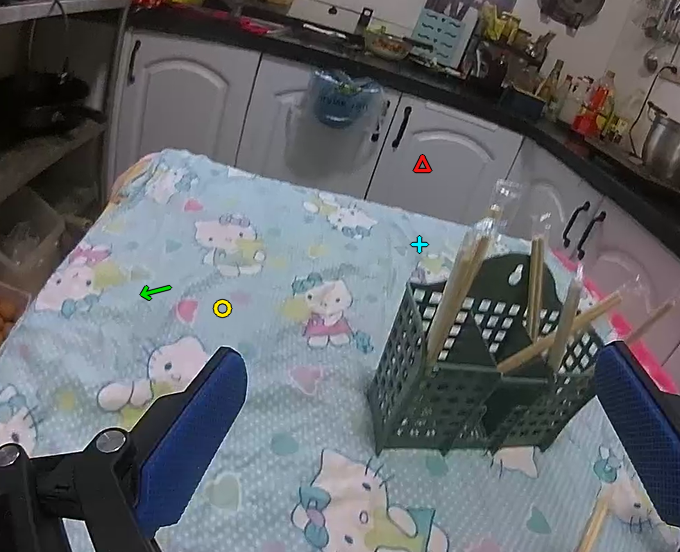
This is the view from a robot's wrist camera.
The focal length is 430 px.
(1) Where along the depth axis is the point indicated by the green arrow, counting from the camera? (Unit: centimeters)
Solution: 38.7
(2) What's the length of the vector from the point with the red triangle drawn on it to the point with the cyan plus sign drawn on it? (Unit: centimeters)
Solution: 67.0
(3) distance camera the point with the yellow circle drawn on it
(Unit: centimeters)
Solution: 41.0
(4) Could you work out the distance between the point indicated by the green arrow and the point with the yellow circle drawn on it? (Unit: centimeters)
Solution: 8.2
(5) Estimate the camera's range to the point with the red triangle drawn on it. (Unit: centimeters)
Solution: 122.3
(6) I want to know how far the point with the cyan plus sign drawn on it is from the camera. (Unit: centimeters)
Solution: 63.1
